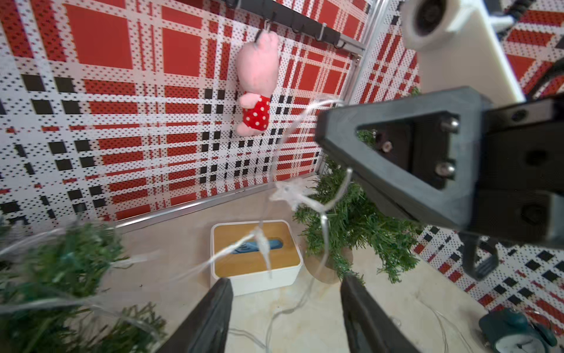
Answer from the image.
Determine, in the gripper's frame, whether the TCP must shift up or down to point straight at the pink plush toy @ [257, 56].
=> up
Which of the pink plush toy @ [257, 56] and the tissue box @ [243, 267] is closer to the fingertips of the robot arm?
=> the tissue box
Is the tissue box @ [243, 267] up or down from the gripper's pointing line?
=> down
